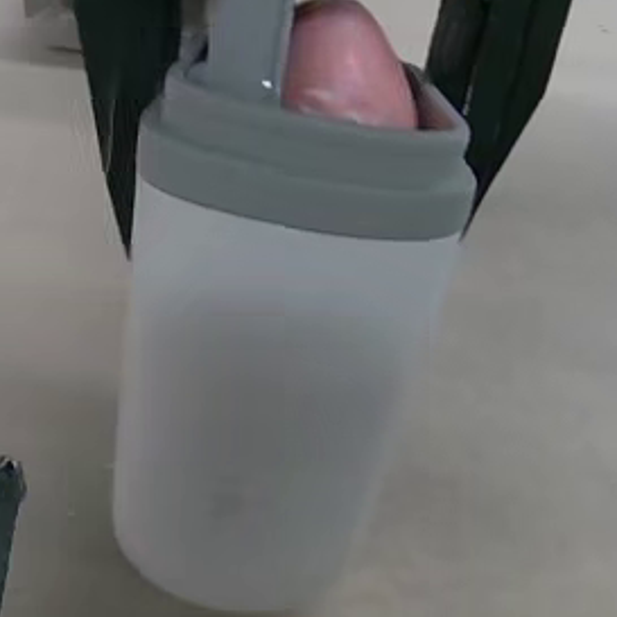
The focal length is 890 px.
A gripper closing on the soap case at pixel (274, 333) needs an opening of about 0.04 metres.
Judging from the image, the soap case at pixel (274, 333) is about 0.09 metres long.
